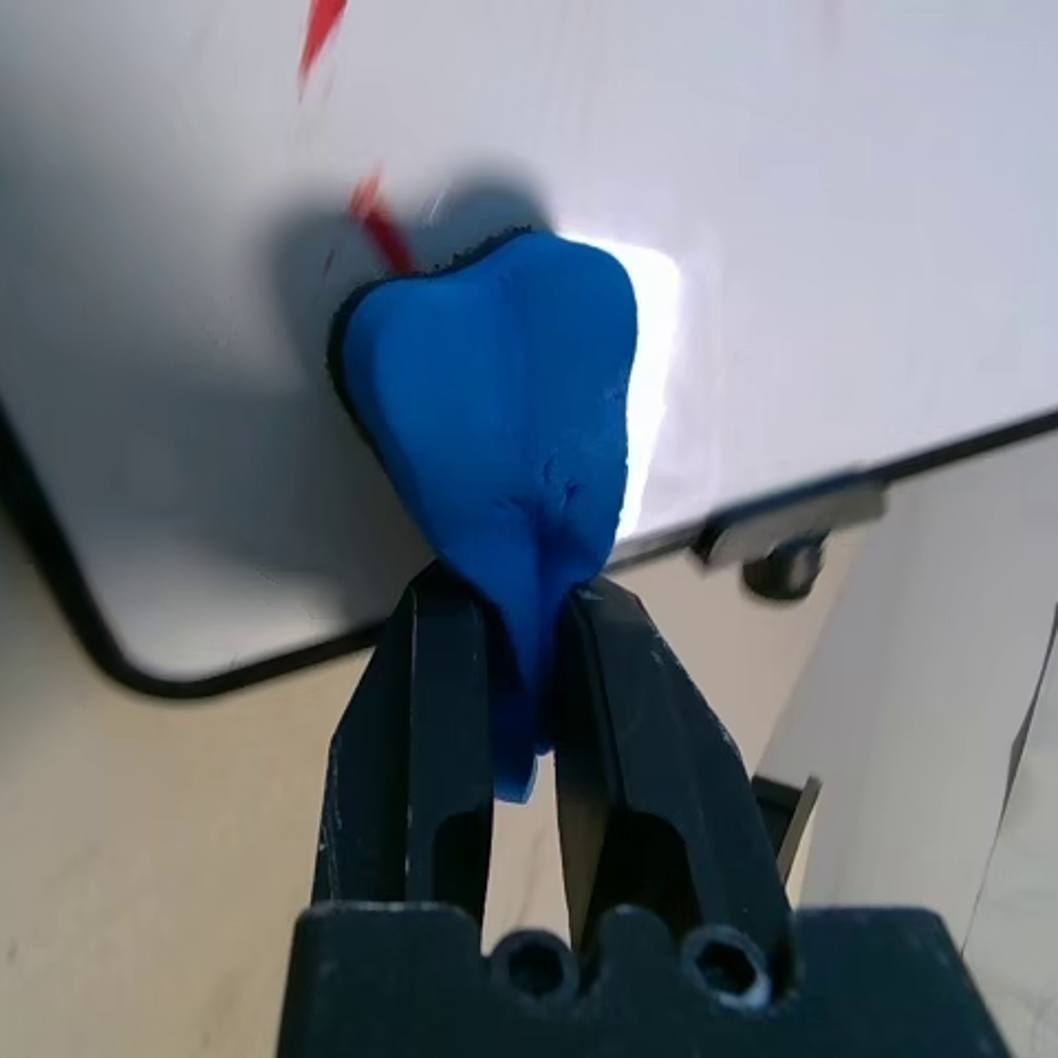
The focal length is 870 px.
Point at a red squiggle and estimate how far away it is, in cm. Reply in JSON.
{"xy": [364, 208], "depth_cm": 9.4}
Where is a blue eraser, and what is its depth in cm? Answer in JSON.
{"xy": [483, 373], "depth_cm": 9.9}
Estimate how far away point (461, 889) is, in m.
0.077
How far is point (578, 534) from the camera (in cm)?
10.8
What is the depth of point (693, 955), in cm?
6.3
